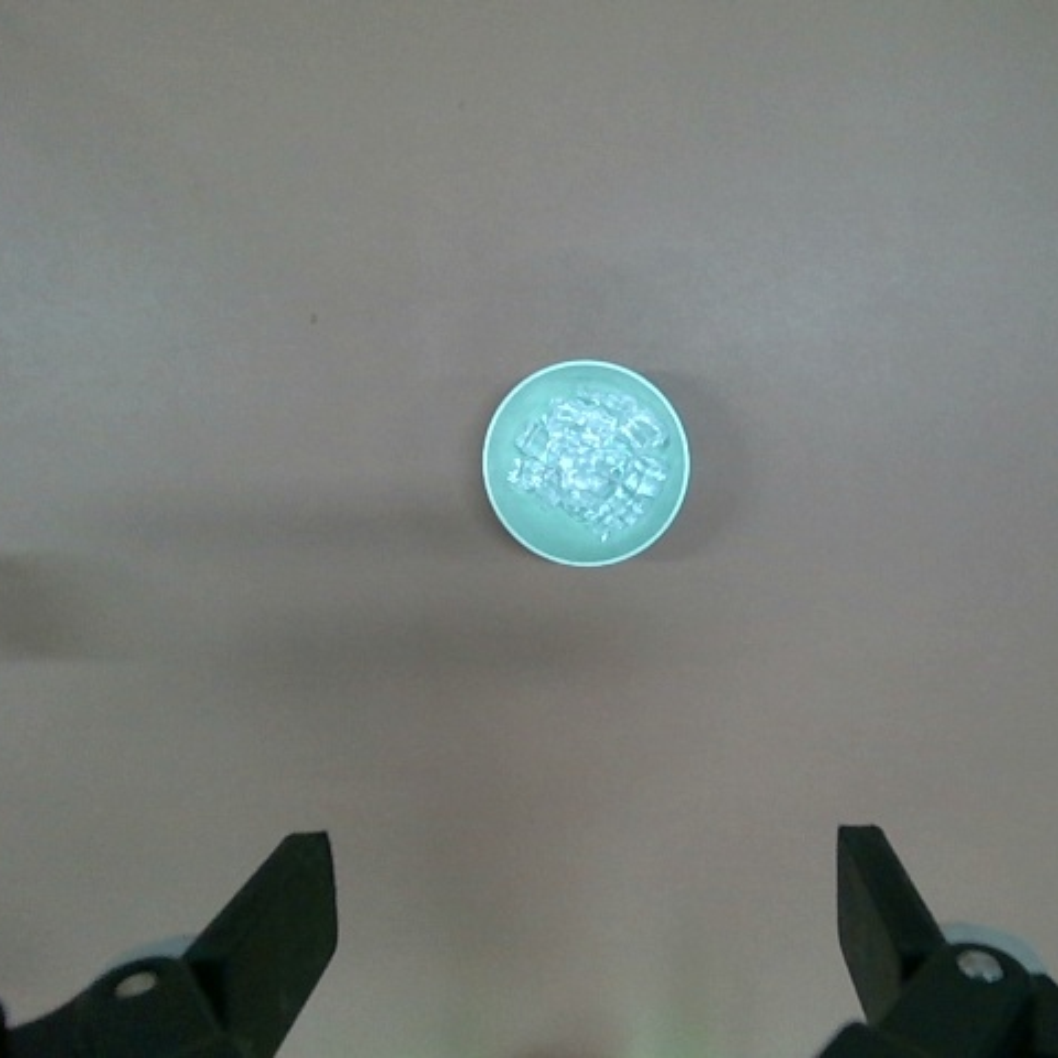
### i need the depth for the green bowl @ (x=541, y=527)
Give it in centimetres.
around 58.5 cm

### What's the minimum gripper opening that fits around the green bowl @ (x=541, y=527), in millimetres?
around 136 mm

